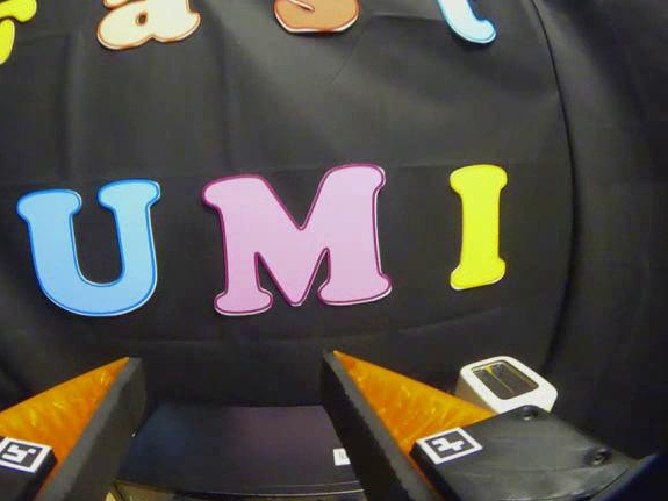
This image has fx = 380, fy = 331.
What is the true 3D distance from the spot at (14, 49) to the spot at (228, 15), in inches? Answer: 21.2in.
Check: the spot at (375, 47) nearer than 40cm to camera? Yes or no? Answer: No.
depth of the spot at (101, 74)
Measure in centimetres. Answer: 59.9cm.
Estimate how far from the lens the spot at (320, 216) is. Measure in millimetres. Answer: 733mm.
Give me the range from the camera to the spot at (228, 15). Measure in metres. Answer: 0.635m.
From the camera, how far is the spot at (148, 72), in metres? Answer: 0.623m.
